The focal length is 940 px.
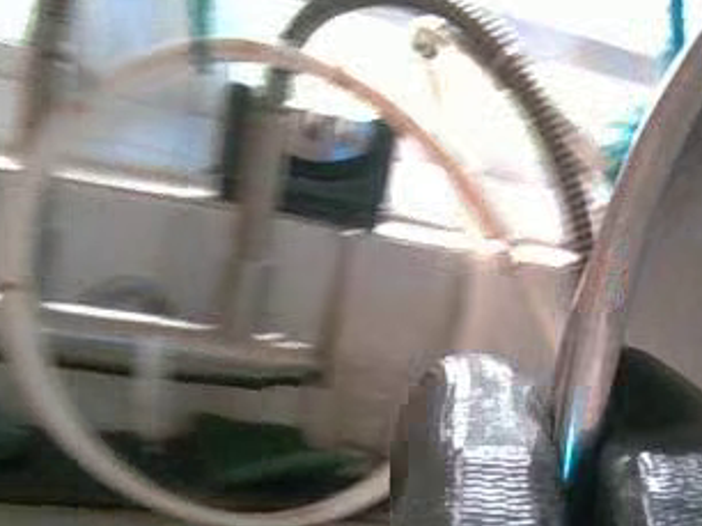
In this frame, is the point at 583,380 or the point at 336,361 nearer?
the point at 583,380

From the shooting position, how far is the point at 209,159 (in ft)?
1.597

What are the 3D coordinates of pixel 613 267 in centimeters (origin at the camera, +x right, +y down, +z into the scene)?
(2.3, 0.0, 8.0)

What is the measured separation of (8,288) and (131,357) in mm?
57

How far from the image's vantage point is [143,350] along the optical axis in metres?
0.417

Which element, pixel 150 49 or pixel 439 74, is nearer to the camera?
pixel 150 49

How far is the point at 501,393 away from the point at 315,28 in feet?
1.218

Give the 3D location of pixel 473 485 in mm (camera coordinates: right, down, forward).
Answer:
(9, 17, 68)

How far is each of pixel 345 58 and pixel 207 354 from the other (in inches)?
6.02

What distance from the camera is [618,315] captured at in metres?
0.079

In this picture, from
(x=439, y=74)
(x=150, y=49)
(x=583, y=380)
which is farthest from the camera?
(x=439, y=74)

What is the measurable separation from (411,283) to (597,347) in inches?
16.53

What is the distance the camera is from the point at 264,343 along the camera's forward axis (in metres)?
0.449

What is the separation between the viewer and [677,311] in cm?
13.3

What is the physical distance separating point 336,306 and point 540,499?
0.407 meters

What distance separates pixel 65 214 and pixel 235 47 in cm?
11.4

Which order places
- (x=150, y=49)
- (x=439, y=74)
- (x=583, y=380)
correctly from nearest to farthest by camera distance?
(x=583, y=380)
(x=150, y=49)
(x=439, y=74)

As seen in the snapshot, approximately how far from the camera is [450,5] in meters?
0.384

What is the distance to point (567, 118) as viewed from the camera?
348 millimetres

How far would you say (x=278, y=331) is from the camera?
1.510 feet

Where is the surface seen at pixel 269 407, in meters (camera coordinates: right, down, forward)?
(-0.040, 0.074, 0.473)

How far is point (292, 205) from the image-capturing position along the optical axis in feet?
1.570

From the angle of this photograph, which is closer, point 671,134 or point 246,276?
point 671,134
